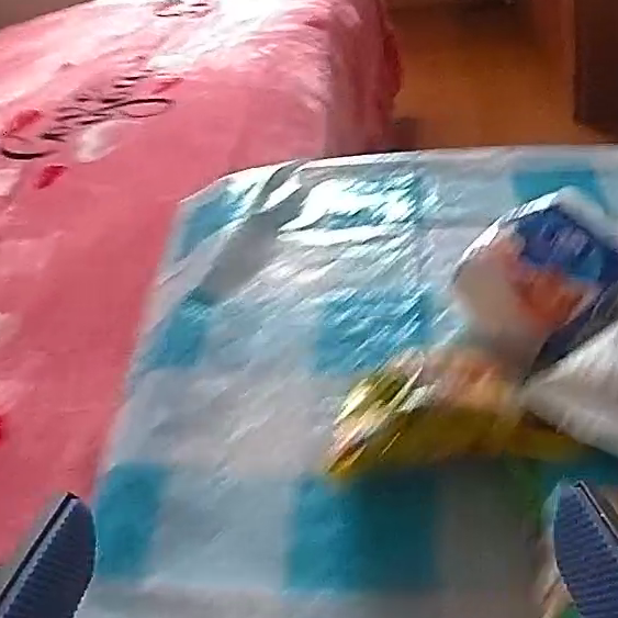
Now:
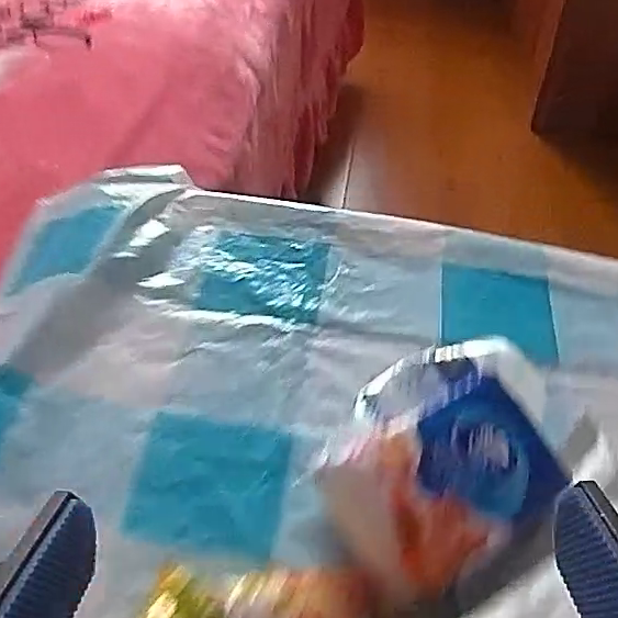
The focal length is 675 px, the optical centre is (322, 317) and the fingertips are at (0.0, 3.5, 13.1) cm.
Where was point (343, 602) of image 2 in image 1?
[493, 353]
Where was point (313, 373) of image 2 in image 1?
[433, 252]
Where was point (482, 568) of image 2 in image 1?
[583, 312]
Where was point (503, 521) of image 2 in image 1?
[592, 282]
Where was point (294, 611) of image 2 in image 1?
[460, 360]
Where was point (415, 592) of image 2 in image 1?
[540, 334]
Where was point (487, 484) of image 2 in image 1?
[575, 260]
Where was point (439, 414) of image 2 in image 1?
[531, 222]
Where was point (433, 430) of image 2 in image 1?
[529, 231]
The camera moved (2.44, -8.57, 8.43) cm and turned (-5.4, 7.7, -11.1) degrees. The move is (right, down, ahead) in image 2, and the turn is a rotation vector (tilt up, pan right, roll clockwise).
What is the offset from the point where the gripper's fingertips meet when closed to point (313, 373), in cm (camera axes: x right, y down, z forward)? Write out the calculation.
In image 1: (433, 252)
Lens distortion: small
Corrected for the turn = (433, 252) rotated by (5.4, -7.7, 11.1) degrees = (359, 203)
Disparity in y = 203 - 373 = -170 px
Pixels from centre = 203 - 317 = -114 px
Depth = (focal length * move down - pixels from centre * move ahead) / disparity = (675 * (-8.57) - (-114) * 8.43) / (-170) = (-5784.75 - (-961.02)) / (-170) = -4823.73 / (-170) = 28.4 cm
Right of the camera = (x - centre x) * depth / focal length = (313 - 322) * 28.4 / 675 = -0.4 cm
Down from the camera = (y - centre y) * depth / focal length = (373 - 317) * 28.4 / 675 = 2.4 cm
From the fingertips = (right, down, depth) - fingertips = (-0.4, 2.4, 28.4) - (0.0, 3.5, 13.1) = (-0.4, -1.1, 15.3) cm
Between the fingers? no
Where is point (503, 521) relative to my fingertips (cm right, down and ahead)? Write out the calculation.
In image 1: (592, 282)
Lens distortion: noticeable, but triangulation still works here
Corrected for the turn = (592, 282) rotated by (5.4, -7.7, 11.1) degrees = (501, 263)
Disparity in y = 263 - 521 = -258 px
Pixels from centre = 263 - 317 = -54 px
Depth = (focal length * move down - pixels from centre * move ahead) / disparity = (675 * (-8.57) - (-54) * 8.43) / (-258) = (-5784.75 - (-455.22)) / (-258) = -5329.53 / (-258) = 20.7 cm
Right of the camera ≈ 5.8 cm
Down from the camera ≈ 6.6 cm
From the fingertips = (right, down, depth) - fingertips = (5.8, 6.6, 20.7) - (0.0, 3.5, 13.1) = (5.8, 3.1, 7.6) cm
Between the fingers? no
